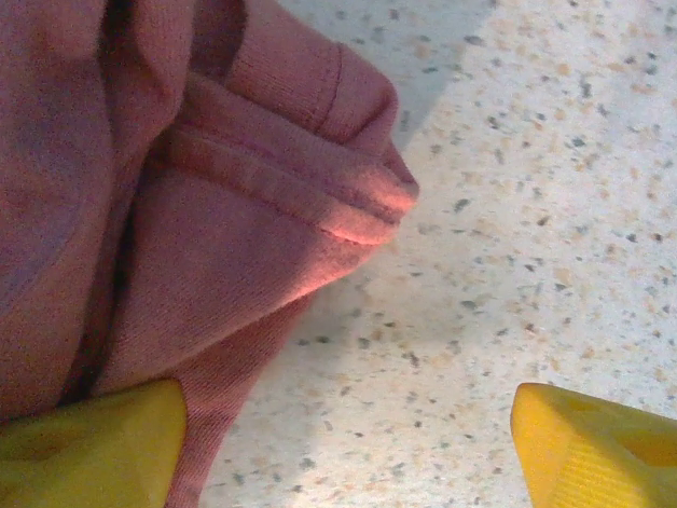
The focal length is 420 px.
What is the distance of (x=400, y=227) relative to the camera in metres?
0.10

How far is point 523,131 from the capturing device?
106mm

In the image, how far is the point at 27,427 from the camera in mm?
70

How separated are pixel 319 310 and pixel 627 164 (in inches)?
3.63

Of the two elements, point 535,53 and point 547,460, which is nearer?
point 547,460

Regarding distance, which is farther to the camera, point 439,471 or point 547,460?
point 439,471

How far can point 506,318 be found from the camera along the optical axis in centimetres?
11.0

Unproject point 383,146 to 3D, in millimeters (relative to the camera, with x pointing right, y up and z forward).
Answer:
(10, 23, 91)

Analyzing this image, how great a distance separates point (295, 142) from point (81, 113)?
0.04m

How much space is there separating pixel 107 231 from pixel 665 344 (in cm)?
14.7

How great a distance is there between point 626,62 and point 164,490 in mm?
153

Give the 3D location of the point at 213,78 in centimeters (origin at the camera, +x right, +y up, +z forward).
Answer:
(-2.5, 3.5, 8.3)

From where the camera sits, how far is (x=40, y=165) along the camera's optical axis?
6.7 centimetres

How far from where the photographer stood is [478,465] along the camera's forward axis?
0.11m

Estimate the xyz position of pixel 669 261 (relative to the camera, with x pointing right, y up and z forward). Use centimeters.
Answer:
(9.4, -0.2, 11.7)

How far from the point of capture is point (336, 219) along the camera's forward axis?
0.09m

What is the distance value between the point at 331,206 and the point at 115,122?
1.67 inches

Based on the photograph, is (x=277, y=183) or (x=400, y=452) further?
(x=400, y=452)

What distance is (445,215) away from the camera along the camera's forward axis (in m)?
0.10

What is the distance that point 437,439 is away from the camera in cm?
10.9

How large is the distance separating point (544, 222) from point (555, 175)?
0.042 ft
